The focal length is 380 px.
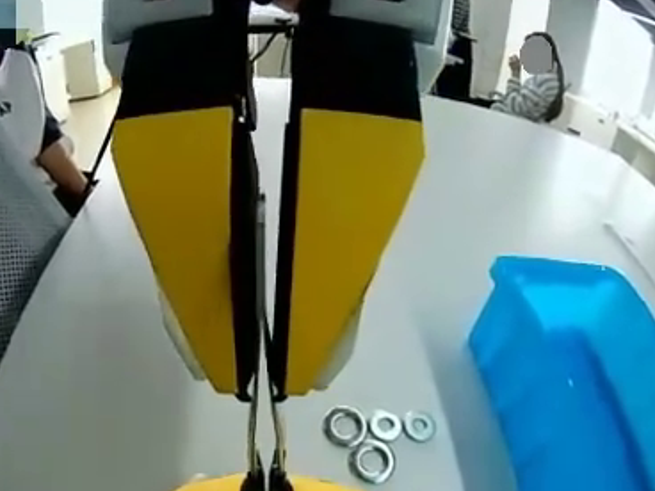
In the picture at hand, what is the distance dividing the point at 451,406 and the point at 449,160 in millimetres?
322

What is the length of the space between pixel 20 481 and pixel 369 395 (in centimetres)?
16.4

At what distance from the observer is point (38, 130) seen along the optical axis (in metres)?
0.568

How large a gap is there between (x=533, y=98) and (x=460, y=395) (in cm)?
209.2

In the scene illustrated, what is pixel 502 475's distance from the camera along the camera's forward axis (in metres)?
0.134

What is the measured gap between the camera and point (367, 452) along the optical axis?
13.8cm

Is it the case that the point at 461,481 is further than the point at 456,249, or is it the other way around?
the point at 456,249

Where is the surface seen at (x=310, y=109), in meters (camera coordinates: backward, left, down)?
(-0.056, 0.002, -0.021)

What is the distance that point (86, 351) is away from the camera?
154 millimetres

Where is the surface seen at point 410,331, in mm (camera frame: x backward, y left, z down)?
(-198, -46, 45)

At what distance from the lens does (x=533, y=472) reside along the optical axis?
122 mm

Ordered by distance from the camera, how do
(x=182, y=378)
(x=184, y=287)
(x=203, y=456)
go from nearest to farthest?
(x=184, y=287), (x=203, y=456), (x=182, y=378)

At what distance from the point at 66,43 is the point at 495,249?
14.370 feet

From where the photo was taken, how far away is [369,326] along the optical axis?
7.74 inches

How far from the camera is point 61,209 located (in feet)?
0.786

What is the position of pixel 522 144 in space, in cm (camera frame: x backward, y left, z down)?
(-56.9, -33.5, -18.2)

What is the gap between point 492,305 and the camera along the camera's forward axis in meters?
0.173

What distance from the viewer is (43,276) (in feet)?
0.628

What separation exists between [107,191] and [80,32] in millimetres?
4470

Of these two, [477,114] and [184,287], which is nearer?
[184,287]

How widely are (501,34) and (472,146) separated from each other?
4234 mm

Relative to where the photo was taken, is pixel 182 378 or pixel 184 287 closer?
pixel 184 287

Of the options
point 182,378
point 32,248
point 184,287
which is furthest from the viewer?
point 32,248
